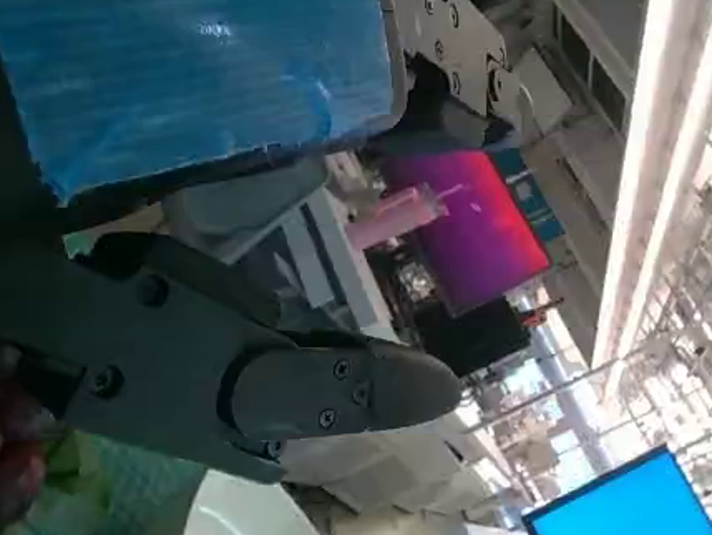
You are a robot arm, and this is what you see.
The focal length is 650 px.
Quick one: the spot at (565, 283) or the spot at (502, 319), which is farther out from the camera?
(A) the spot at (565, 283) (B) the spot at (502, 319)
(A) the spot at (565, 283)
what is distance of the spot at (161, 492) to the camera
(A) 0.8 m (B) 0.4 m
(B) 0.4 m
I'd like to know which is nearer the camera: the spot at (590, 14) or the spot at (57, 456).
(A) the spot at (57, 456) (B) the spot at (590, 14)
(A) the spot at (57, 456)
